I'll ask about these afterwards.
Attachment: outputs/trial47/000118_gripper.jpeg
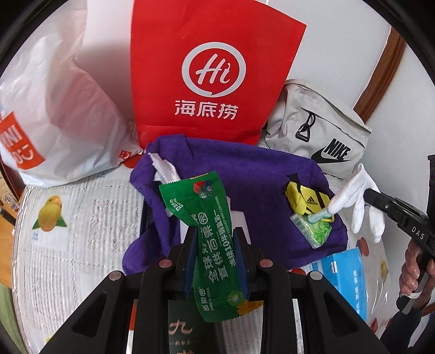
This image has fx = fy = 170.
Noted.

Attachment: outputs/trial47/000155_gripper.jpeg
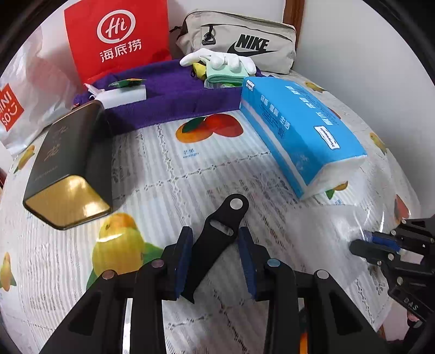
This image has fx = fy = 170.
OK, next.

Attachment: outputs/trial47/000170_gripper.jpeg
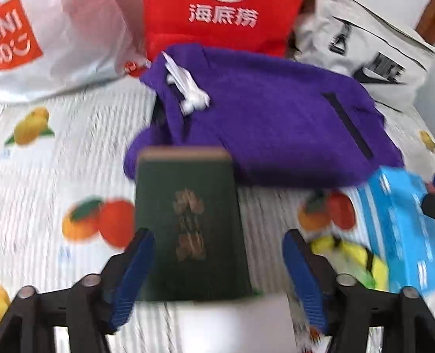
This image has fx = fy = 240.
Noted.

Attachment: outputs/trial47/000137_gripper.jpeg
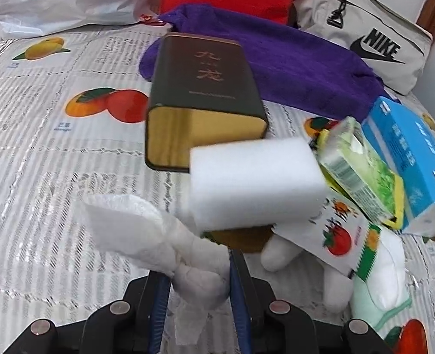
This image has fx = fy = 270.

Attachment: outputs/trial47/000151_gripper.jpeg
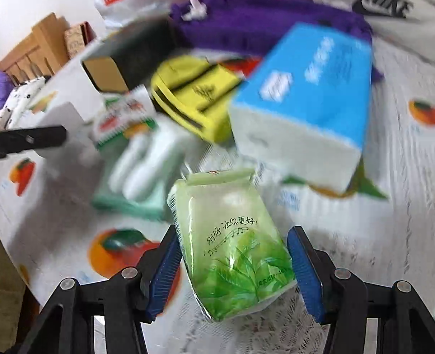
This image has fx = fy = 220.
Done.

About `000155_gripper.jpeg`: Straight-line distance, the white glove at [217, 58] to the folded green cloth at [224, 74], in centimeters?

4.5cm

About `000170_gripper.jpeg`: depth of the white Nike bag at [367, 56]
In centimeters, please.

32.7cm

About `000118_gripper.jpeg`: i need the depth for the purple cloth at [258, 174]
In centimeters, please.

30.3cm

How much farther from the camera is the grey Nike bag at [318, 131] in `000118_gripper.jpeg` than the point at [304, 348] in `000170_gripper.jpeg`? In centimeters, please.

13.7cm

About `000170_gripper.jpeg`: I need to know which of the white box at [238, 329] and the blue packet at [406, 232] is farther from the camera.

the blue packet

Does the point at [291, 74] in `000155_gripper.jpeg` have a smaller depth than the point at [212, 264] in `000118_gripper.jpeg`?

nope

